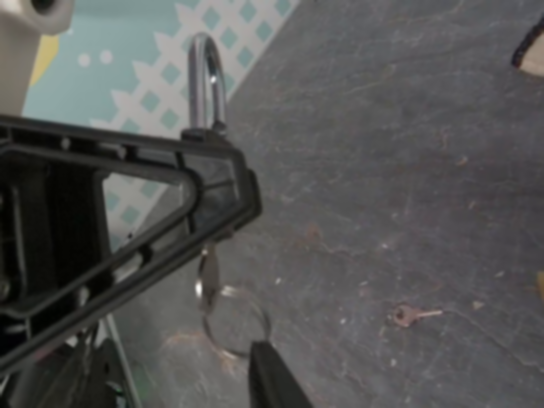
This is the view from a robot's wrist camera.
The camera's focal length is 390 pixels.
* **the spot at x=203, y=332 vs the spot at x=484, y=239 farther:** the spot at x=203, y=332
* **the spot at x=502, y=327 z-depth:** 12 inches
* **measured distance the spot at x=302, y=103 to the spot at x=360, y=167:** 6 inches
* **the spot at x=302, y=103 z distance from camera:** 21 inches
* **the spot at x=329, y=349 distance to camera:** 14 inches
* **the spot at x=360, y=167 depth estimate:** 17 inches
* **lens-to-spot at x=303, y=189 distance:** 18 inches
